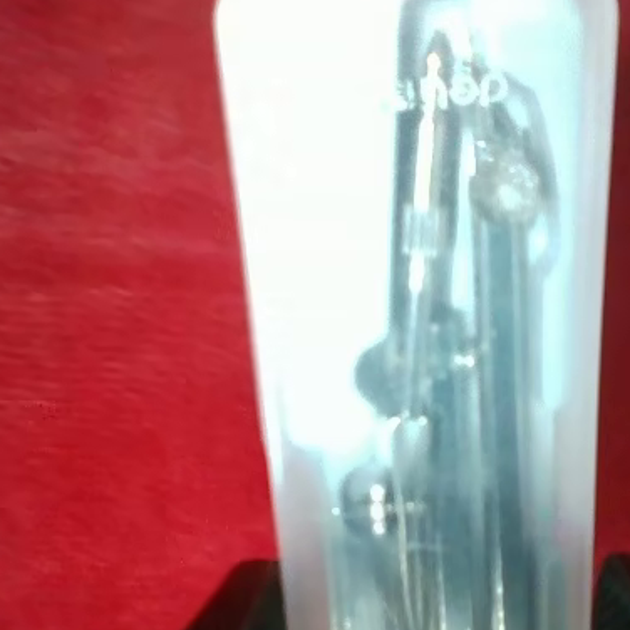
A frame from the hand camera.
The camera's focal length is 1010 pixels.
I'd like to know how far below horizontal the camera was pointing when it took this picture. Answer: 72°.
